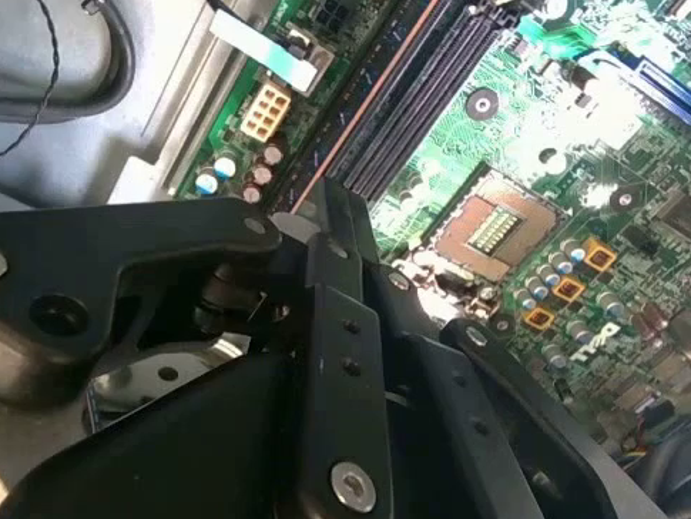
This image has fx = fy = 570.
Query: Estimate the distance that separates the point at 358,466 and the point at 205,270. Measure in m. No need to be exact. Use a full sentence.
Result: The vector from the point at 358,466 to the point at 205,270 has a length of 0.05 m.
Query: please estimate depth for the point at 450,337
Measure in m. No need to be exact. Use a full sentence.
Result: The distance from the camera to the point at 450,337 comes out to 0.11 m.
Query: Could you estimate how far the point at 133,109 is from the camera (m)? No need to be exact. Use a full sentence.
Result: In camera coordinates, the point at 133,109 has a depth of 0.21 m.
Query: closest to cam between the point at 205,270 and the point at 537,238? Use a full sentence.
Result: Comparing the point at 205,270 with the point at 537,238, the nearer to the camera is the point at 205,270.
